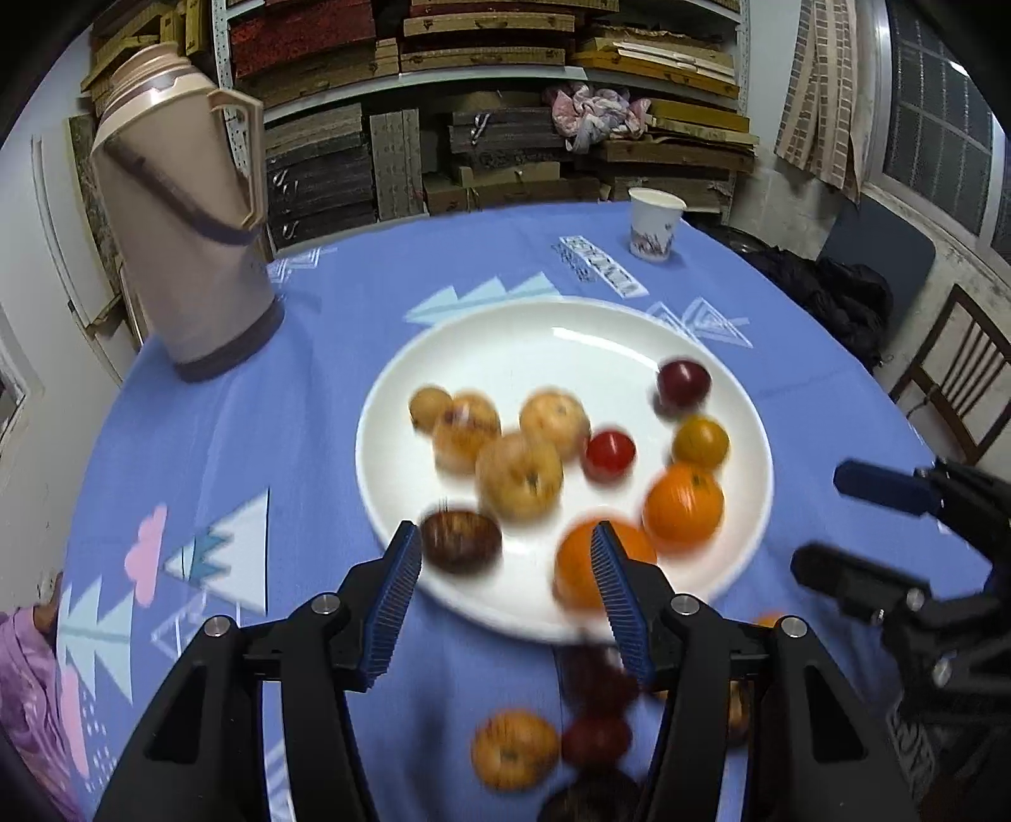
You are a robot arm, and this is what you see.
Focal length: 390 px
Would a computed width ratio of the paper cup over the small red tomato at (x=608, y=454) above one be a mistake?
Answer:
no
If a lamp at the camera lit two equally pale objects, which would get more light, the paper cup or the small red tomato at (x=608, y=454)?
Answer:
the small red tomato
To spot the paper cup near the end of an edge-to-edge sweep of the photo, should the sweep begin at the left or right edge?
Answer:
left
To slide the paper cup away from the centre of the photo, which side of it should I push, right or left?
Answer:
left
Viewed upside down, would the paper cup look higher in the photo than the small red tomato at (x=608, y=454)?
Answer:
no
